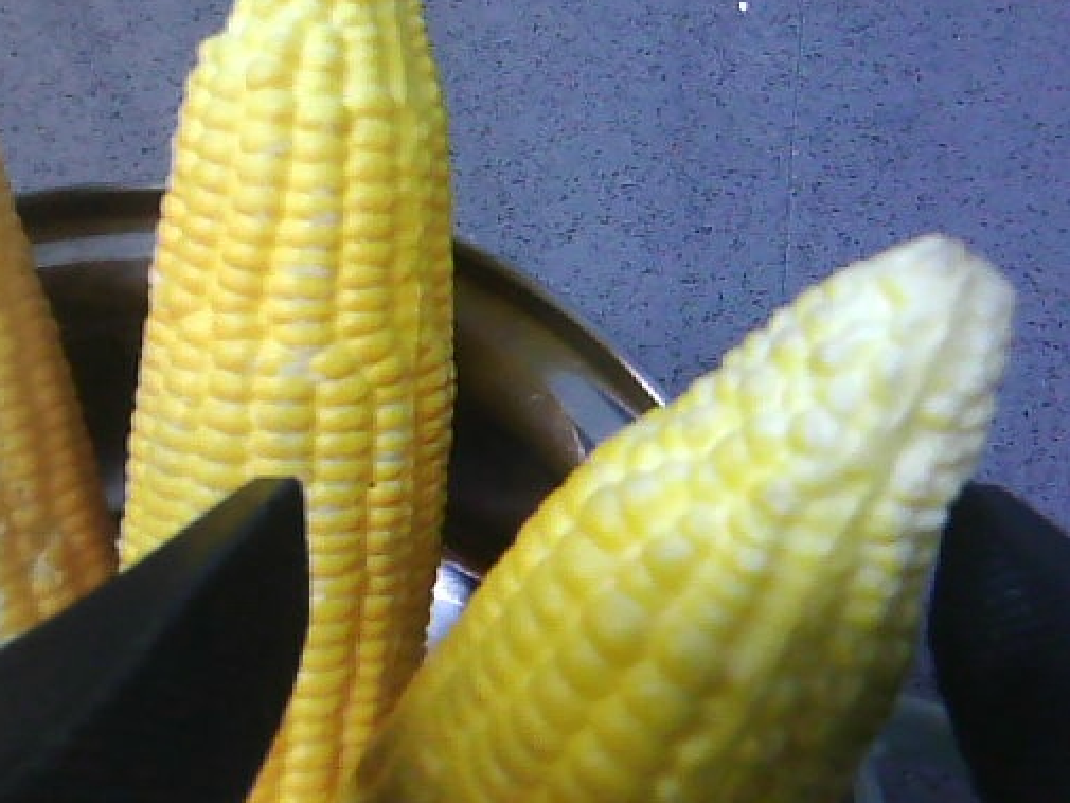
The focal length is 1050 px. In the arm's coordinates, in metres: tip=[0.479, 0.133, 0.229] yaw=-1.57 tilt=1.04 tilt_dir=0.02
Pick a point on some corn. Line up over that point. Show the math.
Corn: at (299, 318)
Where the gripper would land: (633, 557)
Error right in the picture ≈ -0.046 m
Error up in the picture ≈ 0.037 m
Picture right, in the arm's axes = (cos(yaw), sin(yaw)) = (cos(-1.57), sin(-1.57)) = (0.001, -1.000)
Picture up, in the arm's axes = (-sin(yaw), cos(yaw)) = (1.000, 0.001)
Move = error right * picture right + error up * picture up = -0.046 * (0.001, -1.000) + 0.037 * (1.000, 0.001) = (0.037, 0.046) m
Target = tip + move = (0.479, 0.133) + (0.037, 0.046) = (0.516, 0.179) m
Length of the move = sqrt(0.037^2 + 0.046^2) = 0.059 m
Lined up already (within 0.02 m)? 0.059 >= 0.02, so no
